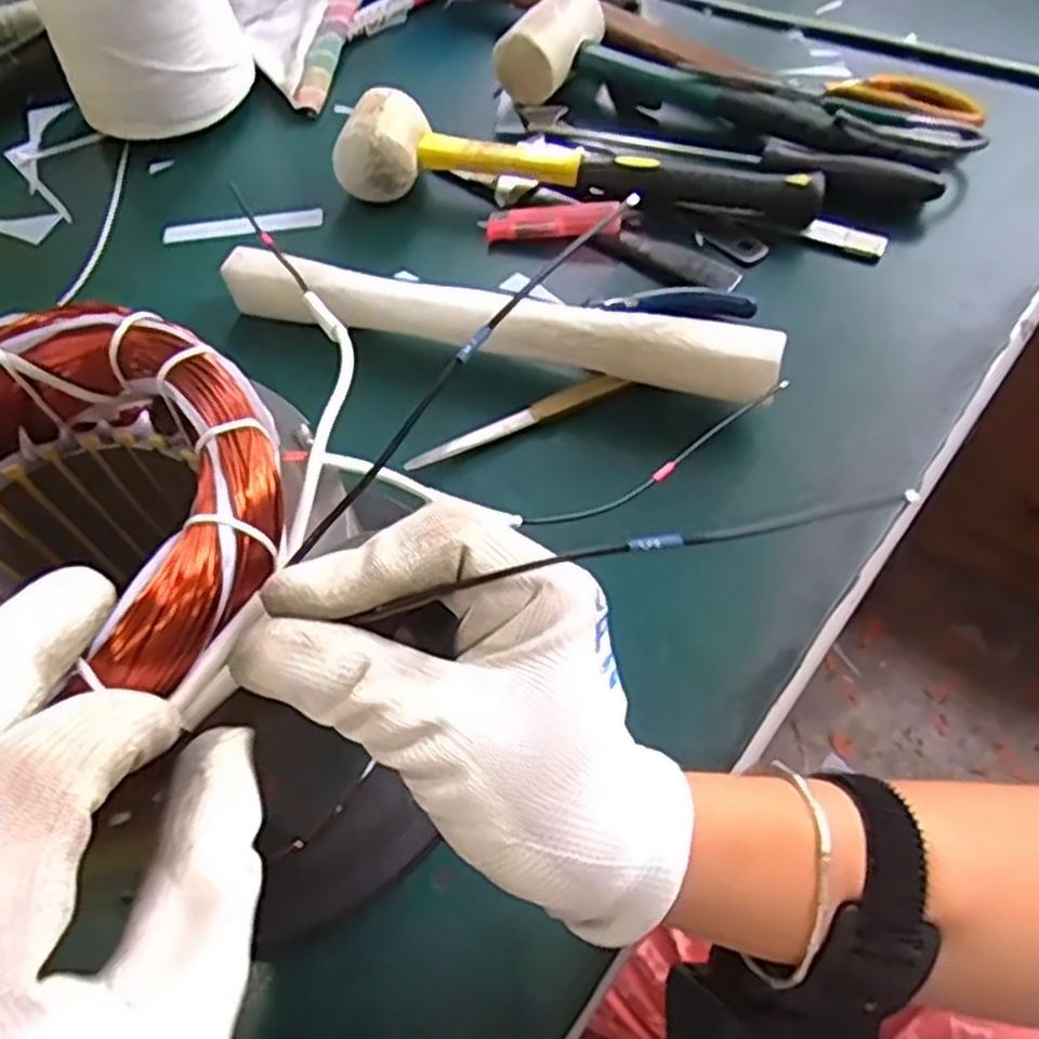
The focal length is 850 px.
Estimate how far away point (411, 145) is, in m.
0.49
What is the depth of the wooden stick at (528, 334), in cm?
44.2
